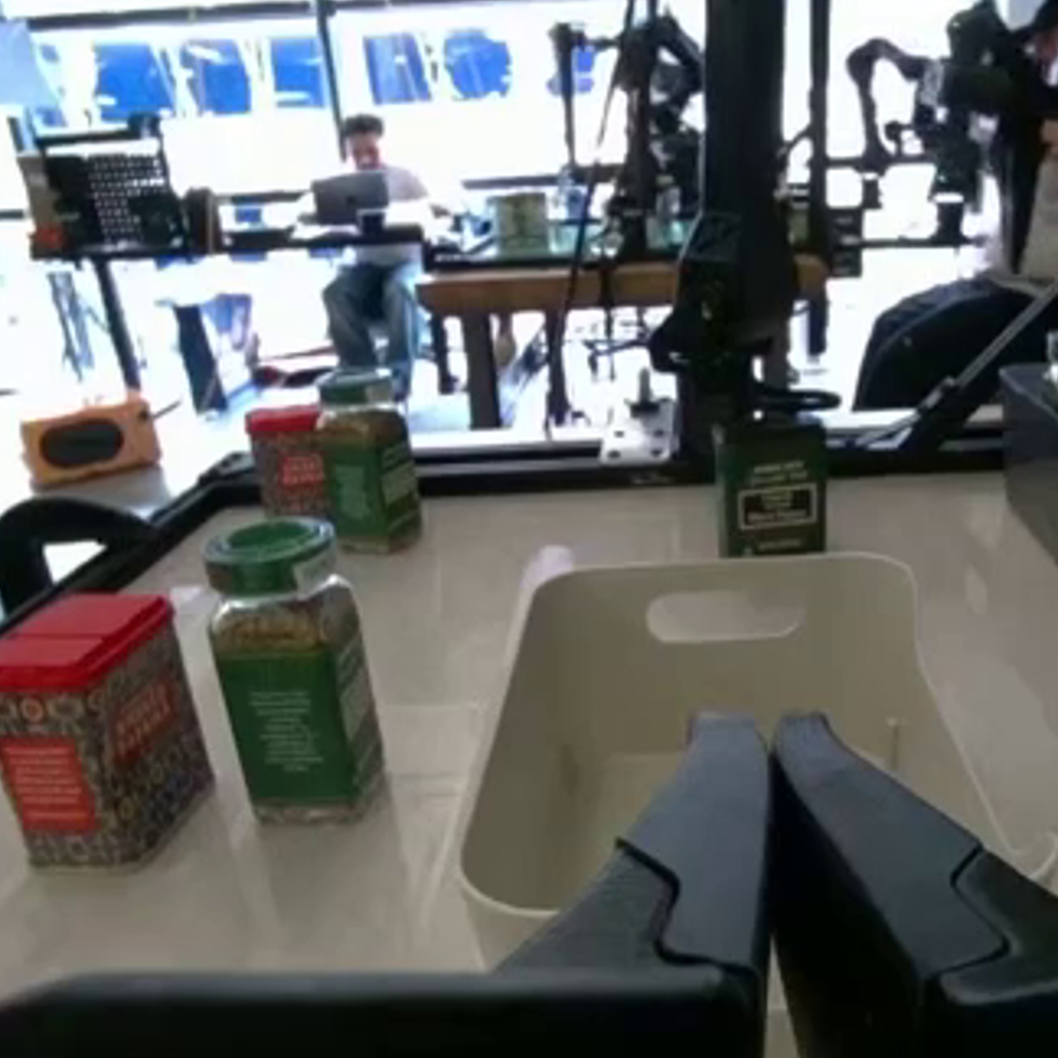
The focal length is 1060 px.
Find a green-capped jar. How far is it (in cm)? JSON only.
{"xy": [295, 657], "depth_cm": 37.7}
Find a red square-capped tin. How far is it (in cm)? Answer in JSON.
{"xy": [89, 726], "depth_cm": 36.6}
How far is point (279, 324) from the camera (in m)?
3.31
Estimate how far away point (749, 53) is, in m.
0.62
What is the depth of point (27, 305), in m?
3.39
